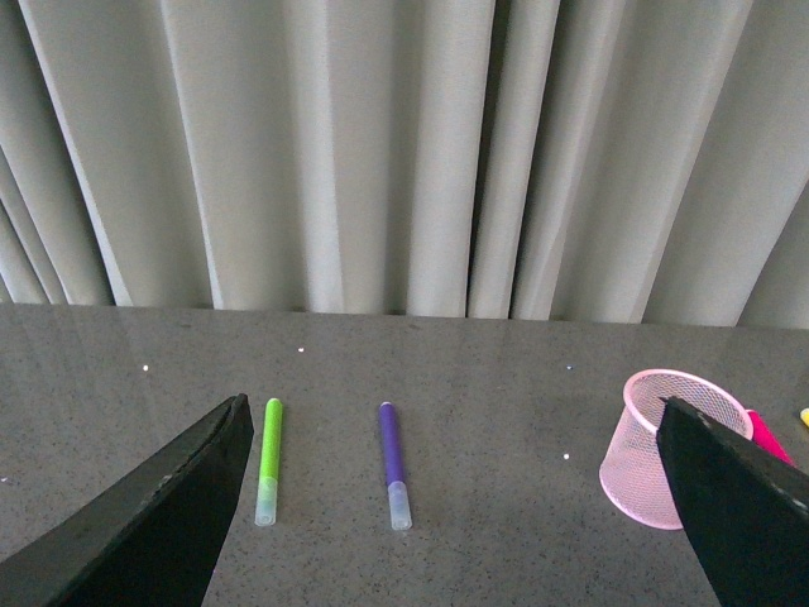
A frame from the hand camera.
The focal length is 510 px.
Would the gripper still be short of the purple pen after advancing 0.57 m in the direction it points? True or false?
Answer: false
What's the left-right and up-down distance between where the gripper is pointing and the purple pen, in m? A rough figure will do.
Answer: left: 0.02 m and down: 0.27 m
